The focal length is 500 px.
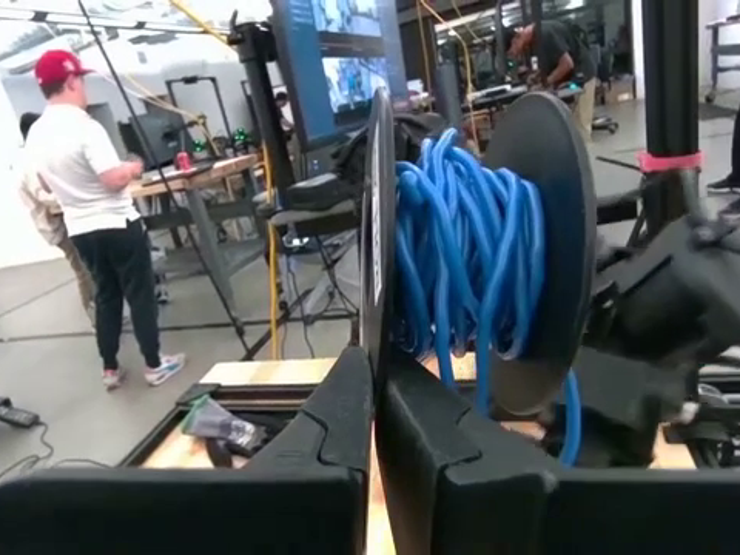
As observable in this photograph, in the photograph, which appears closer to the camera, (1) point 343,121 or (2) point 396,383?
(2) point 396,383

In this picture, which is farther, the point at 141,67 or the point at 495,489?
the point at 141,67

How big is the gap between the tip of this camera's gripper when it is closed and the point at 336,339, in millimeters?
2501

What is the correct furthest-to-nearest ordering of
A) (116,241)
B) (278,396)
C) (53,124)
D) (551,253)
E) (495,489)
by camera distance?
(116,241) > (53,124) > (278,396) > (551,253) > (495,489)

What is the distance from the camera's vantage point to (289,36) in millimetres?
883

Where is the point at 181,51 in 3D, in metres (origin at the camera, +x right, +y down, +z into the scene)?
(-1.835, -2.193, 4.705)

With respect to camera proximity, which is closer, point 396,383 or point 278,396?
point 396,383

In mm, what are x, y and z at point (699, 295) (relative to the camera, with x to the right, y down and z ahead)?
(172, 9, 275)

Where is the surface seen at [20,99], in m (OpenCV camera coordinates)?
(-3.413, -1.744, 4.587)

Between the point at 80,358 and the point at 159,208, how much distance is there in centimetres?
112.4

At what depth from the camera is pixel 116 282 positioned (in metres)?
2.587

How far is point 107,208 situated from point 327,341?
1.293 meters

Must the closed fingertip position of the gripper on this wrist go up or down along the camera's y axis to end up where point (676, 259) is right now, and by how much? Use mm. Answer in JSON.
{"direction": "up", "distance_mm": 30}

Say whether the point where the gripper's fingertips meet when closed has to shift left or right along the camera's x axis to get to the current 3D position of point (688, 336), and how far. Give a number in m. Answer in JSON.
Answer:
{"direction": "right", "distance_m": 0.175}

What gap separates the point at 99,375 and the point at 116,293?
0.546 m

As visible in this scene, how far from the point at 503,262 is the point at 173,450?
770mm

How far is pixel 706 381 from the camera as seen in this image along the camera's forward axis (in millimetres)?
649

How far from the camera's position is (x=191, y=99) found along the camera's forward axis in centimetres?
428.3

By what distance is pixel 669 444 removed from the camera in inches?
23.36

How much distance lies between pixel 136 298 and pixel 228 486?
109.23 inches

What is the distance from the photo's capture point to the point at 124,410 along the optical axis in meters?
2.348

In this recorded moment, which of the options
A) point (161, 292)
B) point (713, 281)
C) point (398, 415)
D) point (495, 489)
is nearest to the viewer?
point (495, 489)

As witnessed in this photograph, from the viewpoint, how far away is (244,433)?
72.4 centimetres

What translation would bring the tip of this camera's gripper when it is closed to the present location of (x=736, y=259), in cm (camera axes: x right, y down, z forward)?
(19.5, -3.0, 17.4)

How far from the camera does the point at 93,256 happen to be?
8.148ft

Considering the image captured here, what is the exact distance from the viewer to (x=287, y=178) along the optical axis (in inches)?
43.68

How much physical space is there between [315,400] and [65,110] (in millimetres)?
2715
